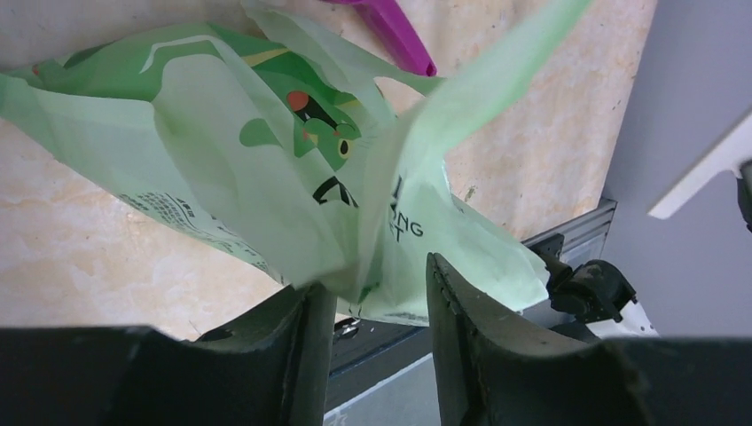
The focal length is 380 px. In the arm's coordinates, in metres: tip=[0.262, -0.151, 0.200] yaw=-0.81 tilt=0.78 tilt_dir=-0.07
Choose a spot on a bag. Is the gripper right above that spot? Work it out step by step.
Bag: pixel (236, 130)
Where the gripper would land: (382, 262)
Error right in the image ≈ -0.037 m
Error up in the image ≈ 0.049 m
Image right, in the arm's axes = (cos(yaw), sin(yaw)) = (cos(-0.81), sin(-0.81)) = (0.689, -0.724)
Image up, in the arm's axes = (-sin(yaw), cos(yaw)) = (0.724, 0.689)
Move = error right · image right + error up · image up = -0.037 · (0.689, -0.724) + 0.049 · (0.724, 0.689) = (0.010, 0.061) m
New position = tip + move = (0.262, -0.151) + (0.010, 0.061) = (0.272, -0.090) m
Distance to move = √(0.010² + 0.061²) = 0.062 m
Lined up (within 0.02 m)? 0.062 ≥ 0.02, so no
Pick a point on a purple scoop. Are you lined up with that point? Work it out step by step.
Purple scoop: pixel (393, 37)
Where the gripper would land: (382, 262)
Error right in the image ≈ 0.124 m
Error up in the image ≈ 0.091 m
Image right, in the arm's axes = (cos(yaw), sin(yaw)) = (cos(-0.81), sin(-0.81)) = (0.689, -0.724)
Image up, in the arm's axes = (-sin(yaw), cos(yaw)) = (0.724, 0.689)
Move = error right · image right + error up · image up = 0.124 · (0.689, -0.724) + 0.091 · (0.724, 0.689) = (0.151, -0.027) m
New position = tip + move = (0.262, -0.151) + (0.151, -0.027) = (0.413, -0.178) m
Distance to move = √(0.151² + (-0.027)²) = 0.153 m
Lined up (within 0.02 m)? 0.153 ≥ 0.02, so no
